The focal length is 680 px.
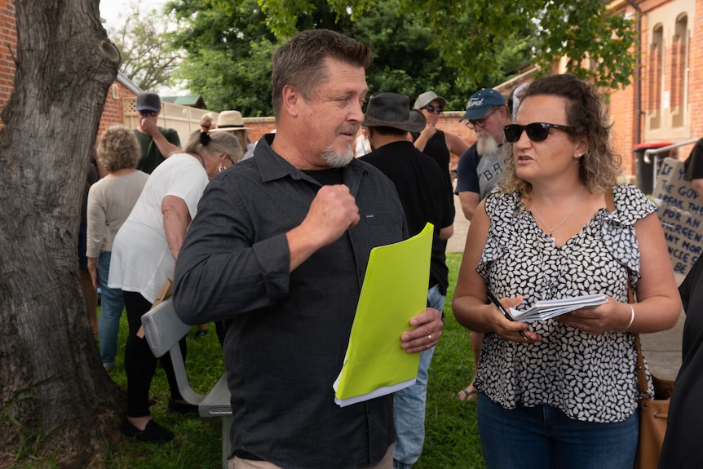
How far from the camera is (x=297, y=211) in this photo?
1944mm

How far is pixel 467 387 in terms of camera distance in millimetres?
5172

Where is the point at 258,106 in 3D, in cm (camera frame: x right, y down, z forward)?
(-379, -524, 2773)

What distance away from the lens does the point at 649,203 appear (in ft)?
7.47

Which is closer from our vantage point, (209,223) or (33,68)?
(209,223)

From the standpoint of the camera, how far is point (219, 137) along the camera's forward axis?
4.52 metres

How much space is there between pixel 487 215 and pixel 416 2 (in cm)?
602

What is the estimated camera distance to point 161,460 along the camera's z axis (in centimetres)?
393

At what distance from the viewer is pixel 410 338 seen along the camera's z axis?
6.41 ft

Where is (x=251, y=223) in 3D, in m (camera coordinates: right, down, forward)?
(-0.28, -0.03, 1.89)

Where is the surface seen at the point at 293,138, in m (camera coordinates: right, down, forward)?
(-0.18, -0.29, 2.07)

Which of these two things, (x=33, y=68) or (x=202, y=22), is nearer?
(x=33, y=68)

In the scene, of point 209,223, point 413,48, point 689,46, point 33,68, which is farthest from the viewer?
point 413,48

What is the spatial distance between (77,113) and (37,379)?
149cm

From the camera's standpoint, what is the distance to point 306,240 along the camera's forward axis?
1.68 m

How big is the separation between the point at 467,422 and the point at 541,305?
289cm

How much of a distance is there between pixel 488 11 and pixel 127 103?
991 centimetres

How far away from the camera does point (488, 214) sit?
96.4 inches

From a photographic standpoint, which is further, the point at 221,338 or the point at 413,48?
the point at 413,48

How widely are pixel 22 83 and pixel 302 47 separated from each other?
2370 millimetres

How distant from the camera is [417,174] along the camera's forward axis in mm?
3992

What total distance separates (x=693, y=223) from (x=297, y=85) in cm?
467

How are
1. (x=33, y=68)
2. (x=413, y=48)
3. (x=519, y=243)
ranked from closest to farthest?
(x=519, y=243) < (x=33, y=68) < (x=413, y=48)
